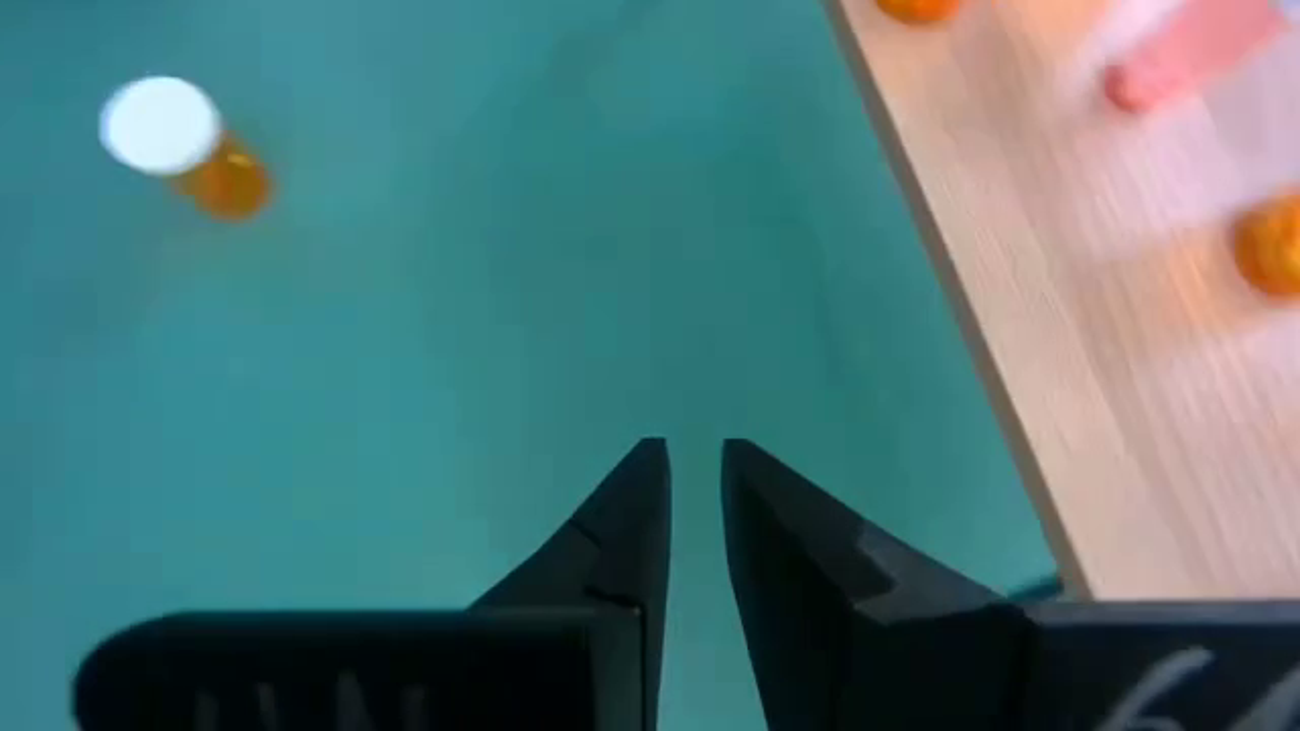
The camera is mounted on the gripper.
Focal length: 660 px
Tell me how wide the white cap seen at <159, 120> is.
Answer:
Around 5.0 cm
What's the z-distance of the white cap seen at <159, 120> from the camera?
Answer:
Around 29.0 cm
